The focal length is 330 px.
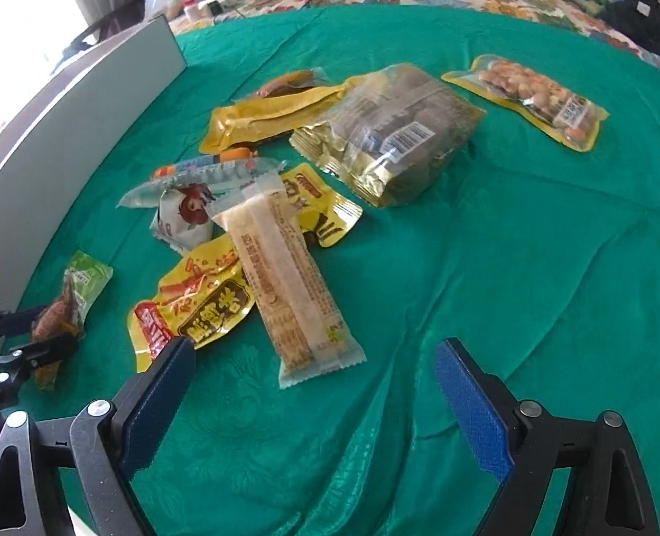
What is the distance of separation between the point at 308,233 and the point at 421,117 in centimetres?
9.1

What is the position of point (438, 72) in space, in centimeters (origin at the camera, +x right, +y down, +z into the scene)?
(10.7, -18.4, 25.9)

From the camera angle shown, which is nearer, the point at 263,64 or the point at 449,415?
the point at 449,415

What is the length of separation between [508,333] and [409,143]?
105 millimetres

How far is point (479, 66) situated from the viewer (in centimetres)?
24.7

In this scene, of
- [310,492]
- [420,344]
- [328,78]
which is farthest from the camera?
[328,78]

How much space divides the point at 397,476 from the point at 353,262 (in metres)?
0.110

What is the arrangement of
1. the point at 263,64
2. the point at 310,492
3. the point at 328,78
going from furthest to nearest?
the point at 263,64
the point at 328,78
the point at 310,492

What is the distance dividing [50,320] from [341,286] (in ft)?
0.676

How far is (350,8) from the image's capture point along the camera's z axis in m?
0.402

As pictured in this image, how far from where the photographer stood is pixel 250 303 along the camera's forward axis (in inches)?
6.41

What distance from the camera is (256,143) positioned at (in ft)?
0.755

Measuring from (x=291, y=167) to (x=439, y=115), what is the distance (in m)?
0.107

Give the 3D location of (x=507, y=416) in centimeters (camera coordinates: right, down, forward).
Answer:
(4.6, 3.9, 6.9)

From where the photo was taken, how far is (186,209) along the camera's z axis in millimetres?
179

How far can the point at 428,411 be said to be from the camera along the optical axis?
131mm

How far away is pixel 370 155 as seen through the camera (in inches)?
6.13

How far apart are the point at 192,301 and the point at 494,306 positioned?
15.5 centimetres

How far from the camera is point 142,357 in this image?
0.524 feet

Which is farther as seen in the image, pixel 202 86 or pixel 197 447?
pixel 202 86

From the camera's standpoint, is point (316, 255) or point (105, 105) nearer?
point (316, 255)

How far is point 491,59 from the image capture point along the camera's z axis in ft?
0.802

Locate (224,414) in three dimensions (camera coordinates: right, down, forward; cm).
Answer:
(-5.1, 7.3, 14.5)
